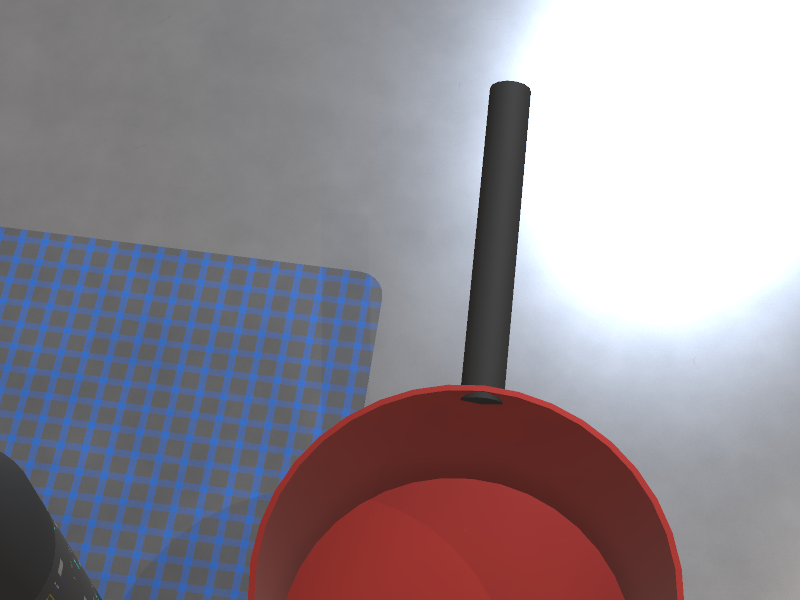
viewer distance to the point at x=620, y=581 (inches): 30.4
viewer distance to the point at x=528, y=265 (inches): 34.5
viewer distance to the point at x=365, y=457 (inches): 29.5
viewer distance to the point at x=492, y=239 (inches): 28.9
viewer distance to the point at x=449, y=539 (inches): 31.1
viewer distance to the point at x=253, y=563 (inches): 26.3
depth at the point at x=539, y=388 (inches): 33.0
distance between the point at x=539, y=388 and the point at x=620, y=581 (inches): 4.9
